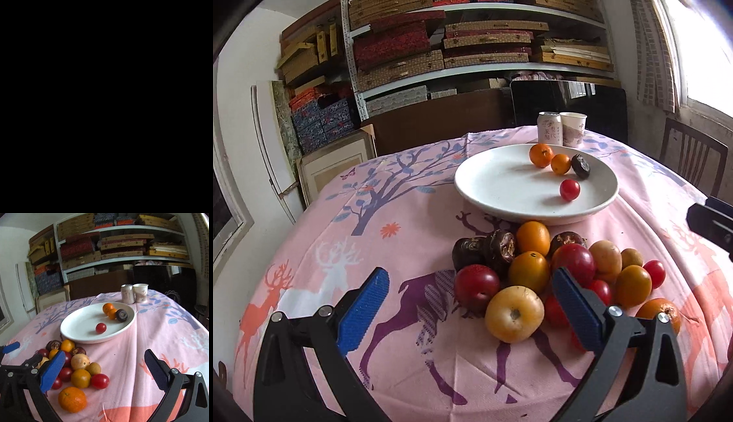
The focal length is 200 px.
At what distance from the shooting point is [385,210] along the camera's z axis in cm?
31.9

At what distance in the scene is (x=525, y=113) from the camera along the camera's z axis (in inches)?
40.98

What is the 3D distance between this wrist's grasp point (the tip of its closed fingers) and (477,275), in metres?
0.024

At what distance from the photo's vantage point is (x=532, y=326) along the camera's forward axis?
0.384 ft

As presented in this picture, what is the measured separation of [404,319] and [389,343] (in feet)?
0.092

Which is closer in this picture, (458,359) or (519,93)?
(458,359)

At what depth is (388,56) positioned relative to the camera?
2.569 ft

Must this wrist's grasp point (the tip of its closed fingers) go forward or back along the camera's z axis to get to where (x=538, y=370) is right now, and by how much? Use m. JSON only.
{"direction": "back", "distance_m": 0.025}

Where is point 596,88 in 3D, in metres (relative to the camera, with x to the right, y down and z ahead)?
(0.854, -0.850, 0.954)

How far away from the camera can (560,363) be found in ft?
0.343

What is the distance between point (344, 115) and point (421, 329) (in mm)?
1414

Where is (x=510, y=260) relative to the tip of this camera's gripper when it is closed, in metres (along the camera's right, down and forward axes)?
(0.036, 0.006, 0.040)

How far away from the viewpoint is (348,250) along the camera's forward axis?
0.246 metres

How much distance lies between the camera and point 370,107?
101.5cm

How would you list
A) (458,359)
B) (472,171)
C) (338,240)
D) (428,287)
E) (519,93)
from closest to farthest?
(458,359) → (428,287) → (338,240) → (472,171) → (519,93)

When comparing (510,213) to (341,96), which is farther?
(341,96)

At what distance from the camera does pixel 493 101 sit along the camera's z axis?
106.4cm

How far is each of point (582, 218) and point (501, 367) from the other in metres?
0.171

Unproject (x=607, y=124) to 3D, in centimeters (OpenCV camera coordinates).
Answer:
(97.7, -63.9, 107.8)

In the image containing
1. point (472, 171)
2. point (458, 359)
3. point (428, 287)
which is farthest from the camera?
point (472, 171)

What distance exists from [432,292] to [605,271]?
0.524 ft

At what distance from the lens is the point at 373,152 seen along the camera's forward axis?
1.058 meters

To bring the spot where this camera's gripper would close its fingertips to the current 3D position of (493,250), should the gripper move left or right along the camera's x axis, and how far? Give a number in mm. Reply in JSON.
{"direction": "right", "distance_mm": 21}

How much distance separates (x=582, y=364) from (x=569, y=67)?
154.8 cm

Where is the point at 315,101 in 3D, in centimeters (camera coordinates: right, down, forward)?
(-109.4, -79.7, 92.6)

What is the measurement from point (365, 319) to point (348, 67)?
1390 millimetres

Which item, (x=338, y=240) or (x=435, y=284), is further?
(x=338, y=240)
